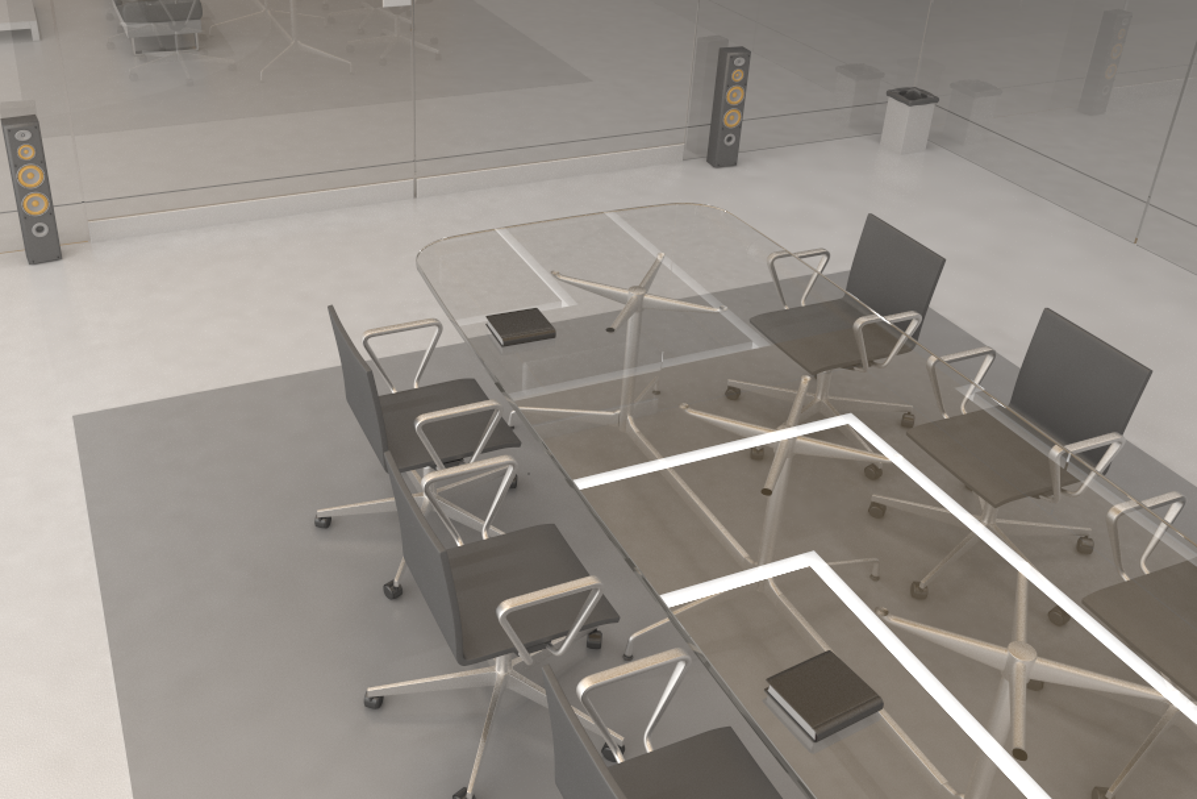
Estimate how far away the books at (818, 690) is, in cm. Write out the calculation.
Endpoints: (767, 678), (882, 708)
Real size ≈ 24.8 cm
Size in pixels = √((882 - 767)² + (708 - 678)²) = 119 px
Focal length ≈ 1170 px
Distance from the camera = focal length × real size / size in pixels = 1170 × 24.8 / 119 = 243.8 cm
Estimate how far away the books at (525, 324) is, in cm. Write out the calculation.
Endpoints: (490, 332), (550, 322)
Real size ≈ 19.6 cm
Size in pixels = √((550 - 490)² + (332 - 322)²) = 61 px
Distance from the camera = focal length × real size / size in pixels = 1170 × 19.6 / 61 = 375.9 cm
